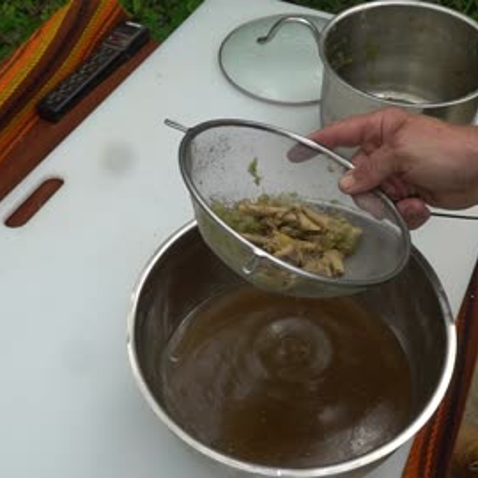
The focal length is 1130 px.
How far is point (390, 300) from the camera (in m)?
1.21
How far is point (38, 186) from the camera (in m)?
1.38
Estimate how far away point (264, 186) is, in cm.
129.3
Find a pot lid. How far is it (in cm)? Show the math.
Location: (275, 59)
Edges: (220, 50), (323, 66)
Size in pixels = √((323 − 220)² + (66 − 50)²) = 104 px
True size ≈ 14.0 cm
Depth = focal length × true size ÷ size in pixels = 1130 × 14.0 ÷ 104 = 152.1 cm
